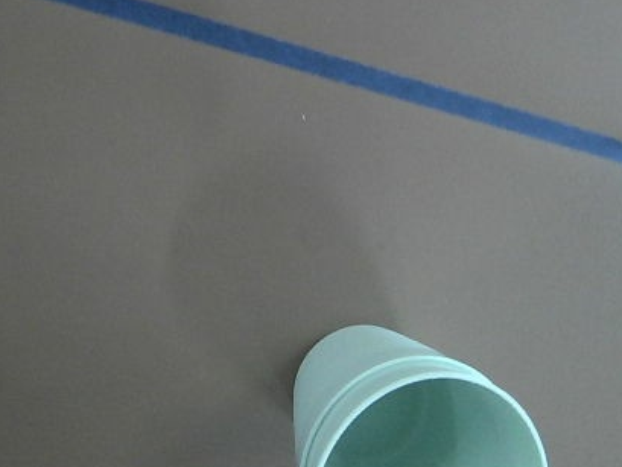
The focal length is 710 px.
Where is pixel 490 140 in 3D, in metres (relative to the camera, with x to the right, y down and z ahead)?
(0.084, -0.043, 0.327)

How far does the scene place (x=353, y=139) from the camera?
0.318 metres

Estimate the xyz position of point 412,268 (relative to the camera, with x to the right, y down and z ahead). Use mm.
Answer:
(47, 16, 327)

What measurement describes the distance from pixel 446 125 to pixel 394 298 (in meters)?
0.084

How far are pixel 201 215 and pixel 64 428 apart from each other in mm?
107

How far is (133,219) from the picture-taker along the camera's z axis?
1.010ft

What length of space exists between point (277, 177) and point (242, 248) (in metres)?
0.035

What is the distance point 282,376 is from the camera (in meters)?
0.326

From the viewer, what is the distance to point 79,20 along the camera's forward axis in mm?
295

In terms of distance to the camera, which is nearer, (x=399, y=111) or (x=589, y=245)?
(x=399, y=111)

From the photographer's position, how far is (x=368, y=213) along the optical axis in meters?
0.322

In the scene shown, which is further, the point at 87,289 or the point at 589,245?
the point at 589,245

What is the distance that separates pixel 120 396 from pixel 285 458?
0.258ft

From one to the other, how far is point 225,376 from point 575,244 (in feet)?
0.581

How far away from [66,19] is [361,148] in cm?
13.7

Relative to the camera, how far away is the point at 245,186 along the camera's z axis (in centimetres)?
31.3

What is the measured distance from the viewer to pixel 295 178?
0.316 metres

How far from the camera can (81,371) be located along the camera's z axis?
1.021 feet

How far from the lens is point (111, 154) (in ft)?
0.996

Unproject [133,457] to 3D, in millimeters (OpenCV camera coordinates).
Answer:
(-77, 97, 318)
